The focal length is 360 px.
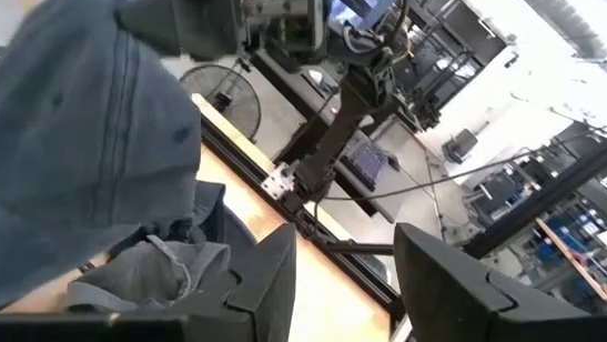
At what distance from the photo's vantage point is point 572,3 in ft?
12.347

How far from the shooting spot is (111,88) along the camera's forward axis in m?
0.191

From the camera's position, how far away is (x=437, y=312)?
77 millimetres

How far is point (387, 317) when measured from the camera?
84.3 centimetres

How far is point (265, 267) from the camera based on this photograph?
75 millimetres

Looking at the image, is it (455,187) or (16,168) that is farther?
(455,187)

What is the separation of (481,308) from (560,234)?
602.8 centimetres

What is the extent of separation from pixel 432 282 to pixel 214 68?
2.235m

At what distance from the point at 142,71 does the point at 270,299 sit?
0.171 m

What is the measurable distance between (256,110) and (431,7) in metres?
3.793

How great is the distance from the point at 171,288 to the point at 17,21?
2.453m

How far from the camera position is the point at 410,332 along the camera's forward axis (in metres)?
0.798

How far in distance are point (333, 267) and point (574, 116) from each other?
5396 millimetres

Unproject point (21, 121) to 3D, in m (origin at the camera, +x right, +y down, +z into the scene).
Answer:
(-0.159, -0.028, 0.203)

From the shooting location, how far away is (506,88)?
4.899 m

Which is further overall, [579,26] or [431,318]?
[579,26]

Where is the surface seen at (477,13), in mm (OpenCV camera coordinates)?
(2331, -2099, 4732)

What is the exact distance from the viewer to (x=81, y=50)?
0.606 feet

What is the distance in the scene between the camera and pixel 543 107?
4835 millimetres

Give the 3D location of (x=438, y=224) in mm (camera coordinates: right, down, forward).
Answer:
(1909, 761, 5016)

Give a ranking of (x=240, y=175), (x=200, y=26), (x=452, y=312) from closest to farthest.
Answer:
(x=452, y=312) < (x=200, y=26) < (x=240, y=175)

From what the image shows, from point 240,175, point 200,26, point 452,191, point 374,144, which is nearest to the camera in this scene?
point 200,26

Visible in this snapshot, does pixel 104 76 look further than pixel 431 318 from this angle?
Yes
